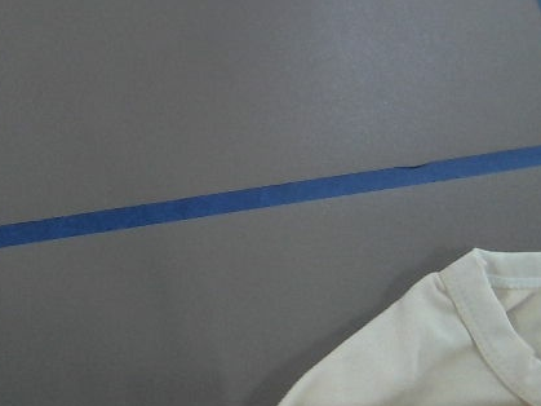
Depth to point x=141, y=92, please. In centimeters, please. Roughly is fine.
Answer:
around 28 cm
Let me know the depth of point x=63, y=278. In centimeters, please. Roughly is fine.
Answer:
around 25 cm
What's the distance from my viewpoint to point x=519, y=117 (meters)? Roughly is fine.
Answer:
around 0.30 m
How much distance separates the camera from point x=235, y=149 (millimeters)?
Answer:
around 277 mm
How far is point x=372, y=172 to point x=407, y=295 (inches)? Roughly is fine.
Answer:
around 2 in
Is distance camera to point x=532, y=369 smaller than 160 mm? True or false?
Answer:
false
